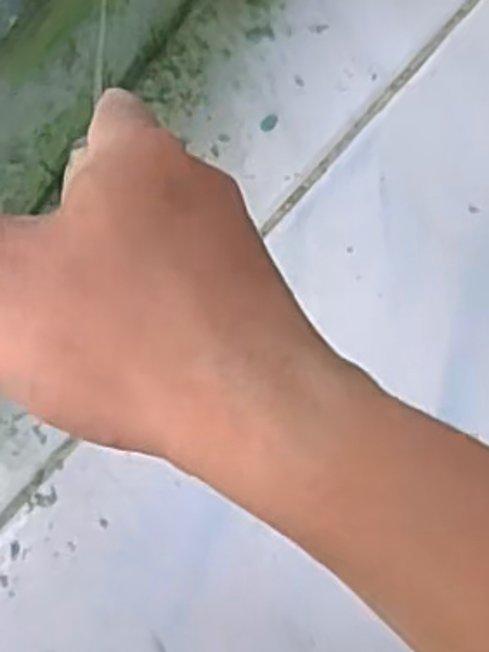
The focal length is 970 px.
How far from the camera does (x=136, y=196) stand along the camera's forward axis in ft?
0.755

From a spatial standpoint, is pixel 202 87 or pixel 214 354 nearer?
pixel 214 354

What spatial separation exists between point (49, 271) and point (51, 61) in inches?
8.39

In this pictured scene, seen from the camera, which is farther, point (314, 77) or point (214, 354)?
point (314, 77)

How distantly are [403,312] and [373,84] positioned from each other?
0.111m

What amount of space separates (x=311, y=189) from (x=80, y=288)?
25.4 centimetres

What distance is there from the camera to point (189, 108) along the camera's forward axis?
46.3 cm

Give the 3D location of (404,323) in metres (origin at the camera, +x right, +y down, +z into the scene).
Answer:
(0.073, -0.001, 0.441)

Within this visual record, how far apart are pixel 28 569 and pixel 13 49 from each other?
0.239 meters

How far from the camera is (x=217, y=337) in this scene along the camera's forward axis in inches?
8.32

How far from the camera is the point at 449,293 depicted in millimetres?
439

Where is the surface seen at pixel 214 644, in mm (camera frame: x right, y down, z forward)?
(-12, 137, 450)

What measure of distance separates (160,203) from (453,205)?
0.245 m

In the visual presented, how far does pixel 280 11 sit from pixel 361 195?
101 millimetres

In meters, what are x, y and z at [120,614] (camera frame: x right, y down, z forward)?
(-0.054, 0.127, 0.461)

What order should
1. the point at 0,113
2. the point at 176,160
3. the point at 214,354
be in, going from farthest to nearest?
1. the point at 0,113
2. the point at 176,160
3. the point at 214,354

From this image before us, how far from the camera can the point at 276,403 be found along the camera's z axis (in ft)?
0.673

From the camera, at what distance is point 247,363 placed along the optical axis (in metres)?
0.209

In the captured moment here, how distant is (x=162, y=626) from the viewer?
45.5 cm

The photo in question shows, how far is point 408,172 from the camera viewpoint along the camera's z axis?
44.8 centimetres

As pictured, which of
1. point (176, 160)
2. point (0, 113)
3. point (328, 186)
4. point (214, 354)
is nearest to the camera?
point (214, 354)

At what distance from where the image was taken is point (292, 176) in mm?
457

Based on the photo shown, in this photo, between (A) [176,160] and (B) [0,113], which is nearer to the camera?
(A) [176,160]
